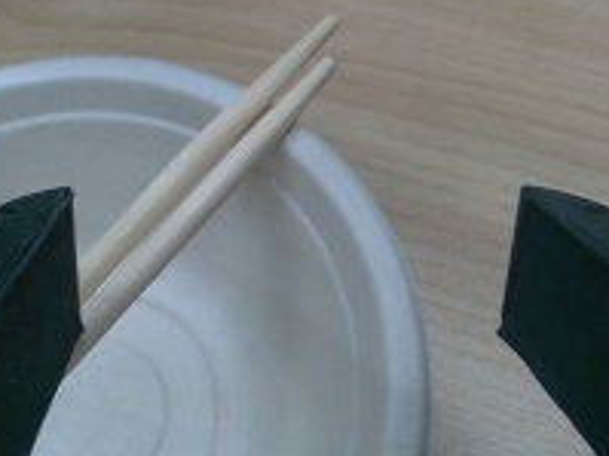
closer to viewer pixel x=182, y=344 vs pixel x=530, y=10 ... Pixel x=182, y=344.
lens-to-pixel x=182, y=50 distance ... 0.204 meters.
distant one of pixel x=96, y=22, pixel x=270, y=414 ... Pixel x=96, y=22.
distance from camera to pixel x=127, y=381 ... 0.154 meters.
